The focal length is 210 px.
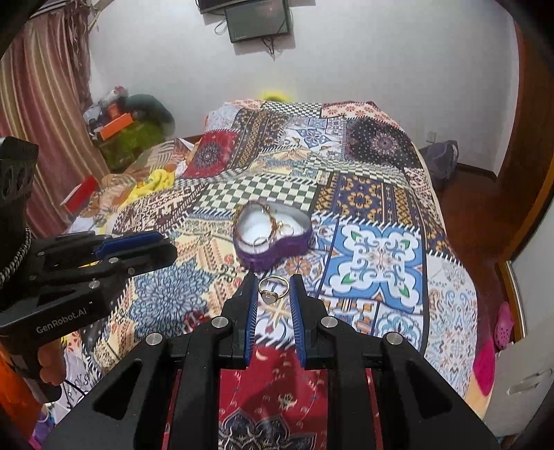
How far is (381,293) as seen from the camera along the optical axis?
0.200 meters

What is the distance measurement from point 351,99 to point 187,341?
1586 millimetres

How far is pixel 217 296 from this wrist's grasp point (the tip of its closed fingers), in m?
0.125

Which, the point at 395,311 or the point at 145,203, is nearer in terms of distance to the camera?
the point at 395,311

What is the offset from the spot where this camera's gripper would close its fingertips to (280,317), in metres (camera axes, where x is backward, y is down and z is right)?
(-0.071, 0.052, 0.009)

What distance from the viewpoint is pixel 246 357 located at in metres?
0.066

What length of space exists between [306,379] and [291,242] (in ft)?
0.507

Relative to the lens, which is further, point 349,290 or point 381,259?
point 381,259

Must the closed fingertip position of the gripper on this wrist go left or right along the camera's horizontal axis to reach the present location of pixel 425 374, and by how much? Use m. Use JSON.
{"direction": "right", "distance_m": 0.049}

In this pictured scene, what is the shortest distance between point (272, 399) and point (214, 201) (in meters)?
0.312

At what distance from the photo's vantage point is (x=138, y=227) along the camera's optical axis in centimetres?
35.8

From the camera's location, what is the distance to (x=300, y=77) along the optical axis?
117.0 centimetres

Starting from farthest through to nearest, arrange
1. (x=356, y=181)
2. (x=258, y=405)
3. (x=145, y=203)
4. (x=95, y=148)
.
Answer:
(x=95, y=148), (x=145, y=203), (x=356, y=181), (x=258, y=405)

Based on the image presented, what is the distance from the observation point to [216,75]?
1237mm

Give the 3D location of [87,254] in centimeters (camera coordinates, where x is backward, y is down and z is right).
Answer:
(-12.1, 2.0, -14.2)

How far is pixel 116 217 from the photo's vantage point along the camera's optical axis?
0.433 metres

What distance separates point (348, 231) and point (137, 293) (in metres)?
0.310

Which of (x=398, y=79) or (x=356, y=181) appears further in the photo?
(x=398, y=79)

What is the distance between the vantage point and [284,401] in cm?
12.2

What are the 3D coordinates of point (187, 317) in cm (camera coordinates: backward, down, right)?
(-21.1, 9.9, -9.2)

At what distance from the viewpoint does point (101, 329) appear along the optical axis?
0.211m

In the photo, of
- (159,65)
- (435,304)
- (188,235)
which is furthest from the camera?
(159,65)

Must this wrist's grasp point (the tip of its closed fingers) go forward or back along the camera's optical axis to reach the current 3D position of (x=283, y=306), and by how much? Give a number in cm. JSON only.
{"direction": "forward", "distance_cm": 8.2}

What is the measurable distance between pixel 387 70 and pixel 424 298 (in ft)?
4.871

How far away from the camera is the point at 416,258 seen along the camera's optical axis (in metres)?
0.235

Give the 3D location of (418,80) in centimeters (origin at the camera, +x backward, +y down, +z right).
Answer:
(-91.8, -100.9, 100.7)

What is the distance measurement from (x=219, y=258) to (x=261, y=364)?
0.493 feet
